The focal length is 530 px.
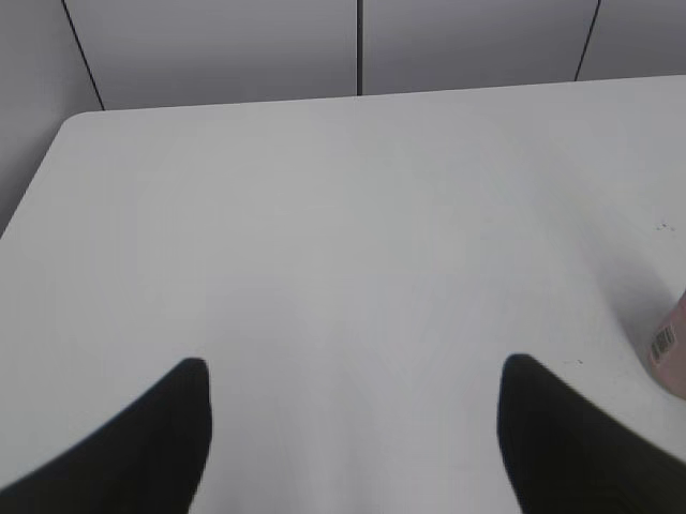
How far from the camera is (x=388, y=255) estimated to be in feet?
1.440

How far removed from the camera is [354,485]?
30.7 cm

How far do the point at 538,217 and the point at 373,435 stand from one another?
25.0 centimetres

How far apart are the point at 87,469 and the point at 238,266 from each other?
36.1 centimetres

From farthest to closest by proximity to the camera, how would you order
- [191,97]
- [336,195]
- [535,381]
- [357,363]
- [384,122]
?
[191,97] > [384,122] > [336,195] > [357,363] > [535,381]

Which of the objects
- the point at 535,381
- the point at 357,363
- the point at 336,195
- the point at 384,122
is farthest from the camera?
the point at 384,122

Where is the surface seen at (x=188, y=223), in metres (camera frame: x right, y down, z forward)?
(-0.138, -0.014, 0.472)

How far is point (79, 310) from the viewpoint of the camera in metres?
0.406

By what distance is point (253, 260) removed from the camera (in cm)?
43.7

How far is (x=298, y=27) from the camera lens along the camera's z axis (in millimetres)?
651

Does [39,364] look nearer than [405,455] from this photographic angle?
No

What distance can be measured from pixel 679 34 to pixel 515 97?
272 millimetres

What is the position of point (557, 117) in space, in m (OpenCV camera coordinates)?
(0.236, -0.134, 0.583)

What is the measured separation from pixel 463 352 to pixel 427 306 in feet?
0.150

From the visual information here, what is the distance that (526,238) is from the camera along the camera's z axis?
1.474ft

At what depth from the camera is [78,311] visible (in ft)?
1.328

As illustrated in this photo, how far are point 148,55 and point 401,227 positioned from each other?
1.342 ft

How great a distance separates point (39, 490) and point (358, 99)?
59.3 centimetres

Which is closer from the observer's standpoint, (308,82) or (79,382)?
(79,382)

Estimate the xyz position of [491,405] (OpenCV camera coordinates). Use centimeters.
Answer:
(9.6, 10.7, 34.3)

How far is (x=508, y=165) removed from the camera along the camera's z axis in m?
0.522

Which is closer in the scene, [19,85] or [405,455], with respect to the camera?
[405,455]

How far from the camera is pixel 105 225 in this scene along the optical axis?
472 millimetres
